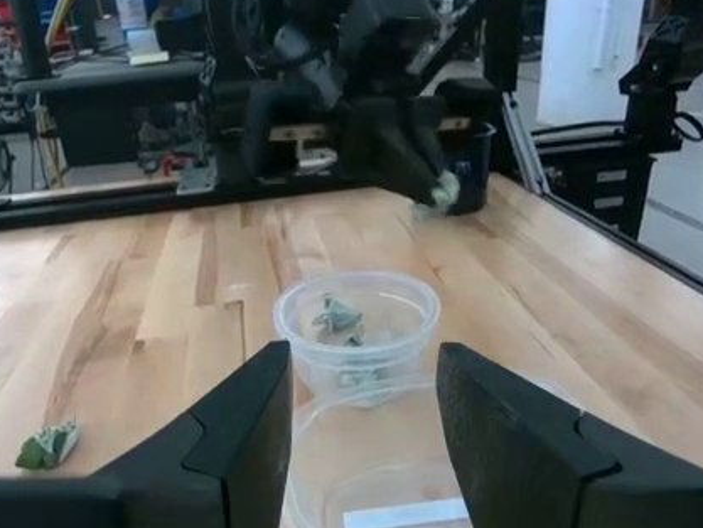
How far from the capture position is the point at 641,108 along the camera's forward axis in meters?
0.81

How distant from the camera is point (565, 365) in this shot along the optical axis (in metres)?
0.38

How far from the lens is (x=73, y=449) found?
1.060ft

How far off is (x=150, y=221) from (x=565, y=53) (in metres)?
3.11

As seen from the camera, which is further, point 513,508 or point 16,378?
point 16,378

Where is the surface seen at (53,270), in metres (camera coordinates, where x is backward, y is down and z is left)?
(-0.556, 0.007, 0.316)

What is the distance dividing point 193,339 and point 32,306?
0.18 m

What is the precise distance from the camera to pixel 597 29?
122.16 inches

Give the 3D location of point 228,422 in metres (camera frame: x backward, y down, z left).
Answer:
(-0.070, 0.021, 0.016)

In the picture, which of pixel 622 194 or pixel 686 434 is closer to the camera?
pixel 686 434

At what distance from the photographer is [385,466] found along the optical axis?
1.004ft

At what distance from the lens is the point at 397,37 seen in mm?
315

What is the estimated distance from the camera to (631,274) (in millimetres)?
497

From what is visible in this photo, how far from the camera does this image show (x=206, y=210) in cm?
70.0

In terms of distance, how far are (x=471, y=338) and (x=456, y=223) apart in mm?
229

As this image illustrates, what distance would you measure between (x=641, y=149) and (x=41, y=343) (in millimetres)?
824

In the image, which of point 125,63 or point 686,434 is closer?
point 686,434

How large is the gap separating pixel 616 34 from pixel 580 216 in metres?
3.01

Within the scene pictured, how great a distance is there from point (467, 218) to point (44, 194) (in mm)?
569

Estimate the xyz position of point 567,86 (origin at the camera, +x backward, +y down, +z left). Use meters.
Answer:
(-3.234, -1.021, -1.239)

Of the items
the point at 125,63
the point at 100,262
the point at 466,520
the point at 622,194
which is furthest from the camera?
the point at 125,63

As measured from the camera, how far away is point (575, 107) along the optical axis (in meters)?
3.26

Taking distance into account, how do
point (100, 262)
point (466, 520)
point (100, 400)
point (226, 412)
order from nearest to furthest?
1. point (226, 412)
2. point (466, 520)
3. point (100, 400)
4. point (100, 262)
